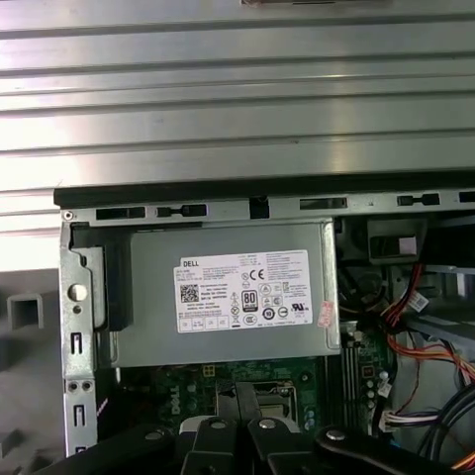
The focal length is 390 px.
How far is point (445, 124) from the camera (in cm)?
39.2
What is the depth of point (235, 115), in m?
0.387
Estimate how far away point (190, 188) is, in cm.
21.3
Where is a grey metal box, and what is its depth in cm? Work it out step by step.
Location: (151, 341)
Edge pixels: (131, 298), (335, 286)
Apparent size = sqrt((335 - 131)**2 + (298 - 286)**2) = 204 px
True size ~ 11.6 cm
Distance from the camera = focal length * true size / apparent size = 390 * 11.6 / 204 = 22.2 cm
